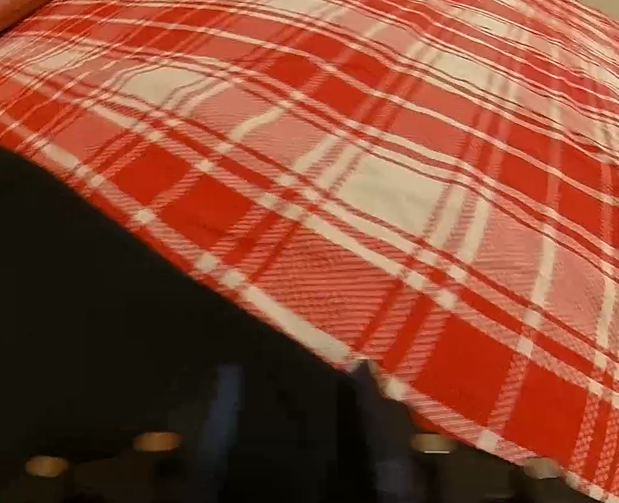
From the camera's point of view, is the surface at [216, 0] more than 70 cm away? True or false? false
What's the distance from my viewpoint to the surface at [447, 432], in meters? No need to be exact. Maybe 0.11 m.
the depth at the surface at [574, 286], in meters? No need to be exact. 0.14 m.
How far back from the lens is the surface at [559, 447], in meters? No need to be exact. Somewhere near 0.10 m.
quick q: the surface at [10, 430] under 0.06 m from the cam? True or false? false
